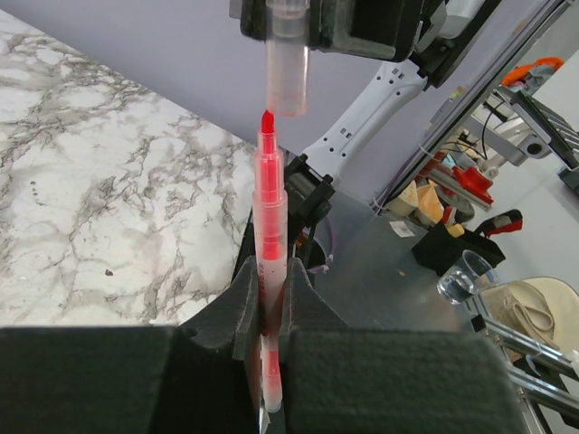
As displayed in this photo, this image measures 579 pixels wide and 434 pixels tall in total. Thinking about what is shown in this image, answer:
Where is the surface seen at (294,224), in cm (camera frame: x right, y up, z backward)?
(0.3, -0.5, -53.6)

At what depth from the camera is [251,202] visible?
2.087ft

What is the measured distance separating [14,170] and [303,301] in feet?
1.600

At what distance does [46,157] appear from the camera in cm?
47.0

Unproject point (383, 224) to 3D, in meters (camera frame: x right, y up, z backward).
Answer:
(0.214, -0.008, -0.836)

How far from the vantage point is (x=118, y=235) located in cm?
44.2

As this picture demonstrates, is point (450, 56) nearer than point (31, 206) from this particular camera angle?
No

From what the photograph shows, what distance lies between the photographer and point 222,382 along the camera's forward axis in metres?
0.051

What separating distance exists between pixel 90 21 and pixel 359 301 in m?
0.736

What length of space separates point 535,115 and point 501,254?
37.0 centimetres

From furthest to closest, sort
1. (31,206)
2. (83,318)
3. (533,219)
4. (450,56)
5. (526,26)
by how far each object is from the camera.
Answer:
(533,219) > (526,26) > (450,56) > (31,206) > (83,318)

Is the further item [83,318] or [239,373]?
[83,318]

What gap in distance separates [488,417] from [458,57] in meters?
0.512

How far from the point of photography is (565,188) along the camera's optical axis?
2.421 meters

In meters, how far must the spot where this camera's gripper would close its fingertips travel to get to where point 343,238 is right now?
0.571

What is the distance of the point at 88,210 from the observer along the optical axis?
1.463 ft

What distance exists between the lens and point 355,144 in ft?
1.592

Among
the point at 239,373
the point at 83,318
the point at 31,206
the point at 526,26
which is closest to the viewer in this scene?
the point at 239,373

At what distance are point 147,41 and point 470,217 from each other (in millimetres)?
1559

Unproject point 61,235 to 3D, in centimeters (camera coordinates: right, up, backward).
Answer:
(-26.5, -1.6, -40.3)

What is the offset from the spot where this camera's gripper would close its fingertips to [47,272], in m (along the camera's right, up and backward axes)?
(-0.249, -0.035, -0.217)

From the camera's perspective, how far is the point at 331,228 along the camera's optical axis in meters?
0.708

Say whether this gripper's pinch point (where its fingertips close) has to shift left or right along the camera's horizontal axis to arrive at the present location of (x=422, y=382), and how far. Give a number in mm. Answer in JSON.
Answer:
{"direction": "right", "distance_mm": 18}

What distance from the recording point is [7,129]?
1.537 feet

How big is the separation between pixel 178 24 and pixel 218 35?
0.078 metres

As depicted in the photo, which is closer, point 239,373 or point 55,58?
point 239,373

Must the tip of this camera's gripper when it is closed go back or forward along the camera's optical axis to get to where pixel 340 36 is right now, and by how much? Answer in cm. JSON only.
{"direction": "back", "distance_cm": 6.9}
